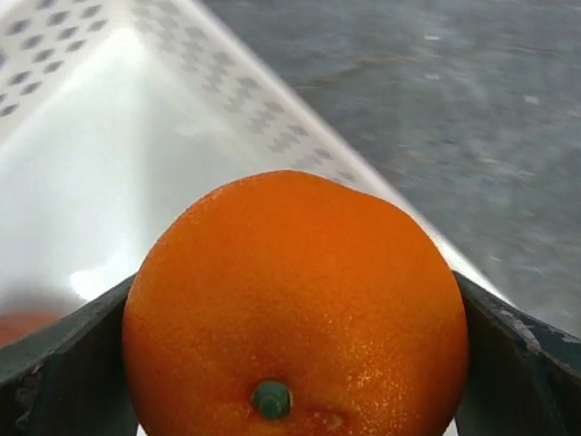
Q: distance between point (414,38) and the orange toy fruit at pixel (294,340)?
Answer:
Roughly 26.9 centimetres in a straight line.
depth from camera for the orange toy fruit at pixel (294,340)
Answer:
I'd estimate 9.0 centimetres.
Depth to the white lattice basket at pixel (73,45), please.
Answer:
Around 24.6 centimetres.
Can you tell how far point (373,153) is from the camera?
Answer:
It's 30.6 centimetres away.
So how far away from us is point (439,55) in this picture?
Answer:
It's roughly 31.6 centimetres from the lens.
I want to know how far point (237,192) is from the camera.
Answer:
Maybe 10.7 centimetres.
